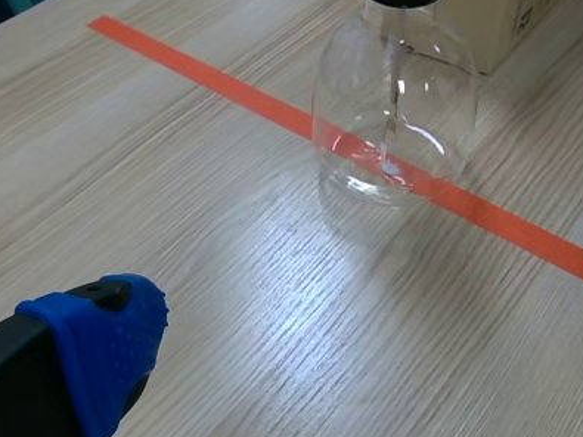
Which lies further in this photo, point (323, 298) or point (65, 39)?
point (65, 39)

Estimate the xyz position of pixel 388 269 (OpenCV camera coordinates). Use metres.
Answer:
(0.054, 0.028, 0.315)

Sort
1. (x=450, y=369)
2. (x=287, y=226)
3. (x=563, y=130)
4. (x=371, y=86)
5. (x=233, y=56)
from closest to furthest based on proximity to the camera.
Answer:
(x=450, y=369)
(x=371, y=86)
(x=287, y=226)
(x=563, y=130)
(x=233, y=56)

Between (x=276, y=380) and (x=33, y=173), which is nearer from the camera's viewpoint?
(x=276, y=380)

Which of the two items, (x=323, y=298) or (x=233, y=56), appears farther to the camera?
(x=233, y=56)

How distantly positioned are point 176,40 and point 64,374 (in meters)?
0.424

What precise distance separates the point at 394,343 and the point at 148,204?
0.568 feet

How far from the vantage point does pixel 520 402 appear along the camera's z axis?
25.7 cm

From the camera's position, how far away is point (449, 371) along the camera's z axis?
0.892 feet

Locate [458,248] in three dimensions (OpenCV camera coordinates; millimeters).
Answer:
(94, 17, 320)

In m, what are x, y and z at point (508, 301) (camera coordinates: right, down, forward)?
(0.114, 0.044, 0.294)

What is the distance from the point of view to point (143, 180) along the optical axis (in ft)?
1.237

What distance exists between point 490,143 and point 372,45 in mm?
127

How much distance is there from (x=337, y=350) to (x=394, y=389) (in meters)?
0.035

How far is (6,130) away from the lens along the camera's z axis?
423mm

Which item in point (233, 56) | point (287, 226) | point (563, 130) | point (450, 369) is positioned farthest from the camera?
point (233, 56)

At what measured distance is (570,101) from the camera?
1.294ft

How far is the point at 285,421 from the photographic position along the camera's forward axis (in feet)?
0.870

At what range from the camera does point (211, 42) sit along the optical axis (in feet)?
1.543

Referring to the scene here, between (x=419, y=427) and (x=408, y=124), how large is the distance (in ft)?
0.507

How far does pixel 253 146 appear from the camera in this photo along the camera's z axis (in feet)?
1.276

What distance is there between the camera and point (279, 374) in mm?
282

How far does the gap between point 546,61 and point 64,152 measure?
0.347 m
